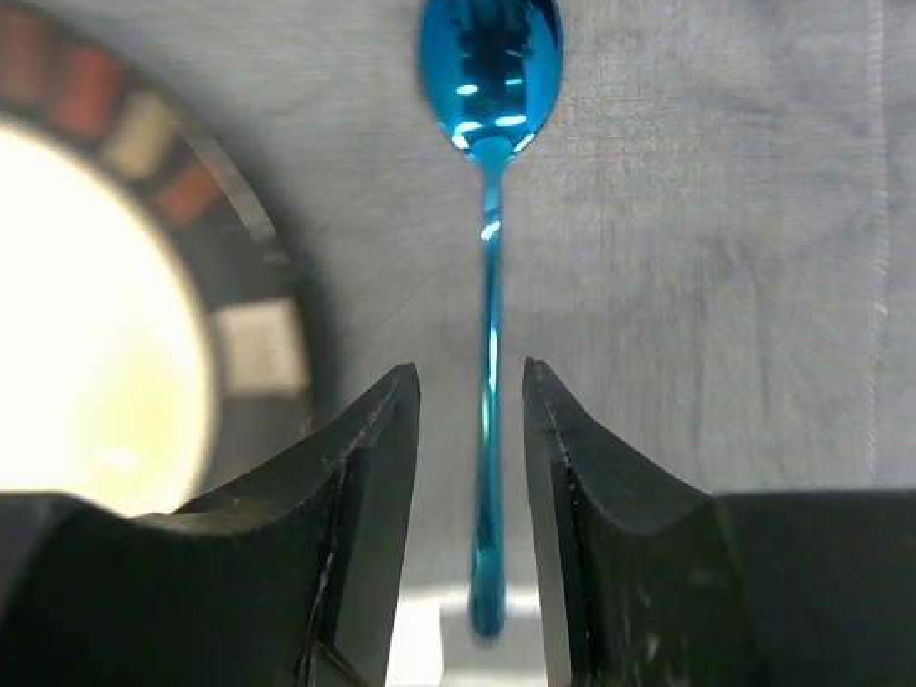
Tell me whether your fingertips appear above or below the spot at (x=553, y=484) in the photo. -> above
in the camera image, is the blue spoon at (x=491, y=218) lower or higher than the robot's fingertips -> higher
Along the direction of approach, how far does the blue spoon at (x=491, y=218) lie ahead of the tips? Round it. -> 2 inches
